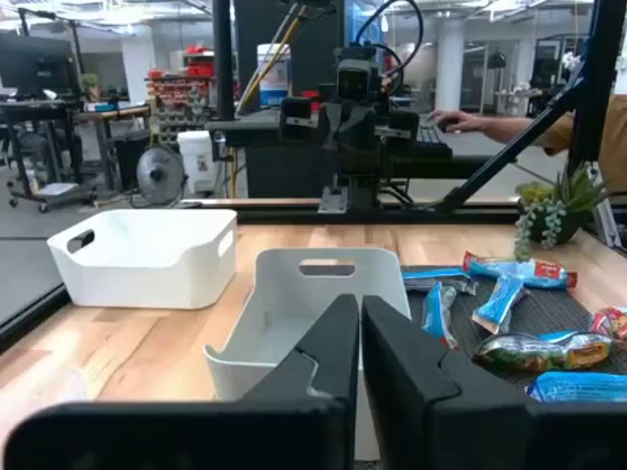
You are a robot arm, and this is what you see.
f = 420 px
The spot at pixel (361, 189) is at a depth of 37.1 inches.
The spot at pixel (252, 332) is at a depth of 19.0 inches.
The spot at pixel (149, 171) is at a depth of 140.7 inches.
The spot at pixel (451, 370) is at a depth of 2.6 inches.
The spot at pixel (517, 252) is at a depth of 28.7 inches.
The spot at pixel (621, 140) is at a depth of 47.7 inches.
